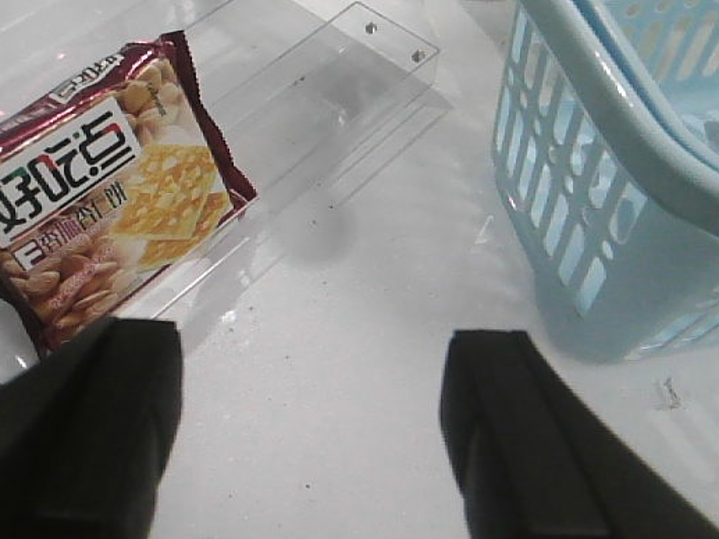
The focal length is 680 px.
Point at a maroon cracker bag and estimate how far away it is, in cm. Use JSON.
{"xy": [81, 196], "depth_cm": 32.4}
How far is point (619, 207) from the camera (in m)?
0.289
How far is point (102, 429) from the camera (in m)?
0.087
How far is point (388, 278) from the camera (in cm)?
40.1
